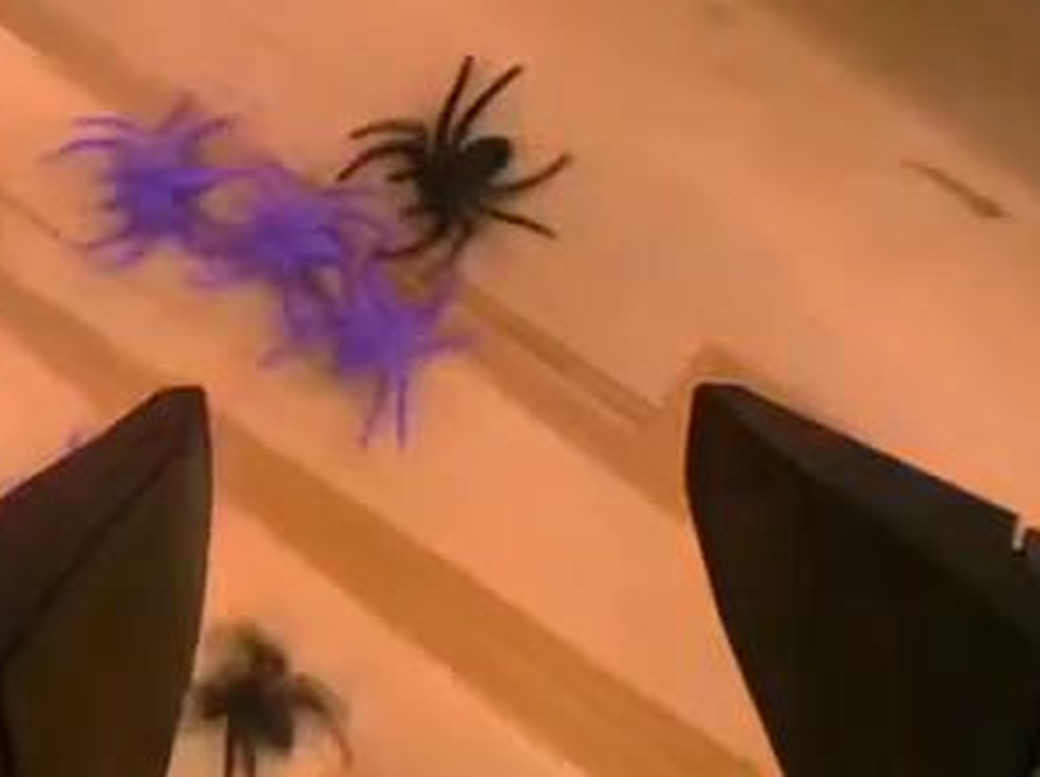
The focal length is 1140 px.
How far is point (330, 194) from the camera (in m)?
0.182
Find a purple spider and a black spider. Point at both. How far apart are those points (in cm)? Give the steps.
Purple spider: pixel (155, 180), depth ≈ 18.7 cm
Black spider: pixel (453, 169), depth ≈ 17.8 cm
Offset in the image plane ≈ 4.8 cm
Depth offset = 18.7 − 17.8 = 0.9 cm
Distance = √(offset in the image plane² + depth offset²) = √(4.8² + 0.9²) = 4.9 cm
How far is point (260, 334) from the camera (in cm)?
18.7
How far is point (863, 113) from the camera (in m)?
0.168
